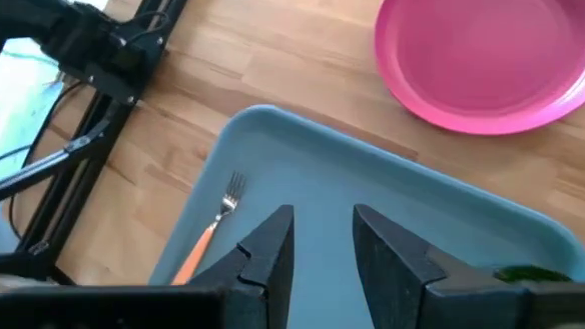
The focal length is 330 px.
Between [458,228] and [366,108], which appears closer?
[458,228]

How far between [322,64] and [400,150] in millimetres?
162

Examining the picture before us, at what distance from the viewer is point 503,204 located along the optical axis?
1.095ft

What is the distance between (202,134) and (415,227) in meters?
0.327

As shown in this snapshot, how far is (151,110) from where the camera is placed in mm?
539

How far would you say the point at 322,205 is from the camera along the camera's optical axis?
416 millimetres

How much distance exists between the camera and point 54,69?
0.639 meters

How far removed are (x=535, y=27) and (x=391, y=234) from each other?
0.419 meters

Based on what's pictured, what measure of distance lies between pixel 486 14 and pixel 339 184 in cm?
27.3

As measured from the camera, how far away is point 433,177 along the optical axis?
36.1cm

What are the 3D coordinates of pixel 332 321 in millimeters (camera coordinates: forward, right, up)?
(387, 47, -188)

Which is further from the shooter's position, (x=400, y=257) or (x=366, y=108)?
(x=366, y=108)

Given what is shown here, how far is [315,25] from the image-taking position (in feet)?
1.533

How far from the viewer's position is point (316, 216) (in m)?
0.416

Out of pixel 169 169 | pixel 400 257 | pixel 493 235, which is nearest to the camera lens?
pixel 400 257

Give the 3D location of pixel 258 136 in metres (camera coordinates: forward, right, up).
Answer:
(0.463, -0.048, 0.040)

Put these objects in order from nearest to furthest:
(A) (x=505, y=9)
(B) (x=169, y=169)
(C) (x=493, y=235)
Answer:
(C) (x=493, y=235) < (A) (x=505, y=9) < (B) (x=169, y=169)

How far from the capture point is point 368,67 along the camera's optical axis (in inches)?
16.91

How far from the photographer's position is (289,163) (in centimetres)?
44.0

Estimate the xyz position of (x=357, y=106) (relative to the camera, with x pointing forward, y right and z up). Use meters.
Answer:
(0.425, 0.085, 0.076)

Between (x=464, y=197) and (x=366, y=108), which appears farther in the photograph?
(x=366, y=108)

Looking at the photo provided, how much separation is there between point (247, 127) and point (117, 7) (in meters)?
0.382

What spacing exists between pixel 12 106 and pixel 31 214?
244 mm
